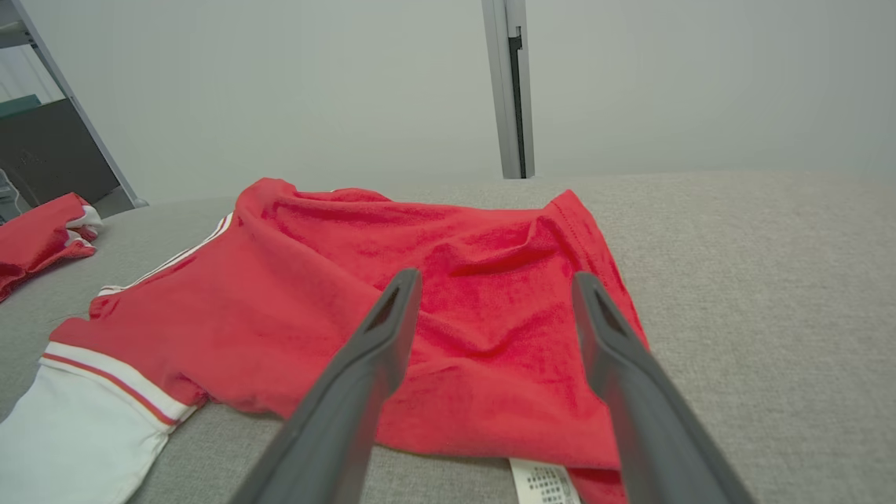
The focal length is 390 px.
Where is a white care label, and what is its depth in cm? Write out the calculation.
Location: (546, 490)
Edges: (517, 493), (572, 482)
Span in the image = sqrt((572 - 517)^2 + (493 - 482)^2) = 56 px
Actual span: about 2.4 cm
Distance from the camera = focal length * actual span / span in the image = 390 * 2.4 / 56 = 16.7 cm
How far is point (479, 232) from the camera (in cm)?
26.9
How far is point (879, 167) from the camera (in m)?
0.62
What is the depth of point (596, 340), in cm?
8.5
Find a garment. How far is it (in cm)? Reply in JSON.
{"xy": [341, 296], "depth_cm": 24.3}
